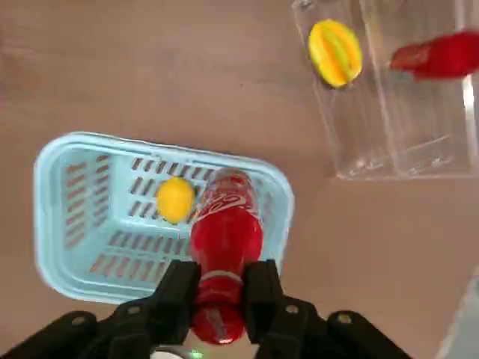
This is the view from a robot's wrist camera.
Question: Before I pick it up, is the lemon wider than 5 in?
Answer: no

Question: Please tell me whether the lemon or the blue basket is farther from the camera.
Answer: lemon

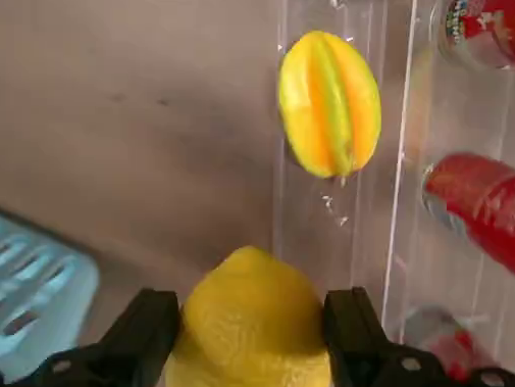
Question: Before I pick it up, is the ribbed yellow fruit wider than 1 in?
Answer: yes

